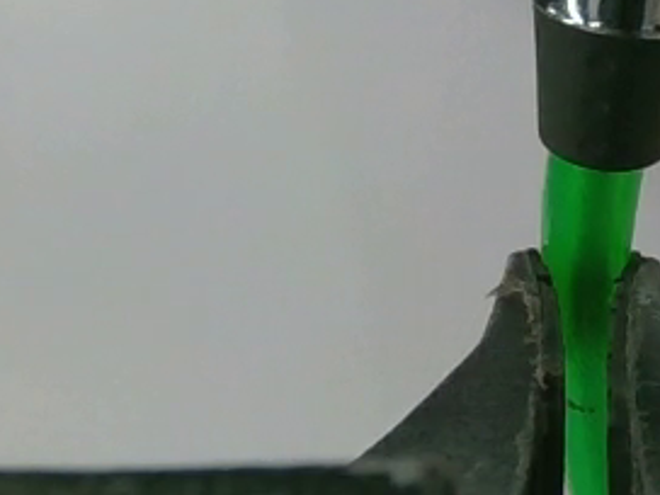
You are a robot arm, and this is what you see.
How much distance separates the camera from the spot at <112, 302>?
roughly 742 mm
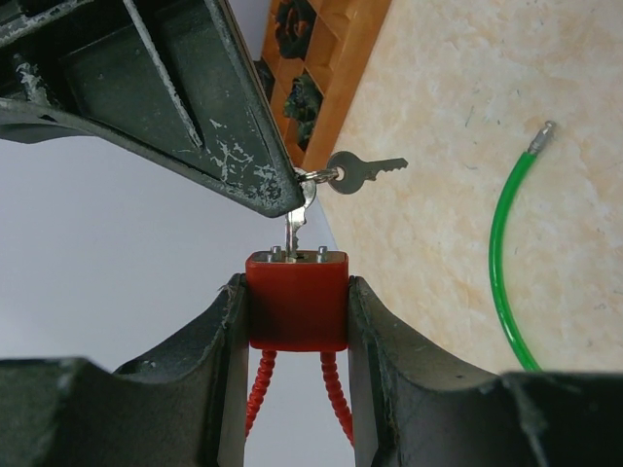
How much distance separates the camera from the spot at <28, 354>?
roughly 580 mm
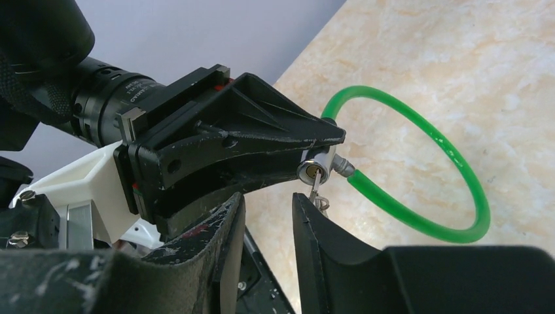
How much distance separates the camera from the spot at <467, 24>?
roughly 453 mm
